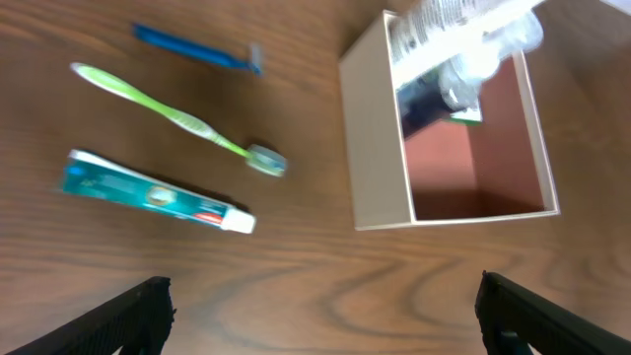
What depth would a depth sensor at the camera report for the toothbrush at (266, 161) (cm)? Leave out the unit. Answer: 29
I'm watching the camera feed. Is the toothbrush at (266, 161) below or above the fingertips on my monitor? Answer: above
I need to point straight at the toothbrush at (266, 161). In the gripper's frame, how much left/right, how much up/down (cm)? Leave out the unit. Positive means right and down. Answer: -5, 4
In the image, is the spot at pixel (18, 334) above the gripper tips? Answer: no
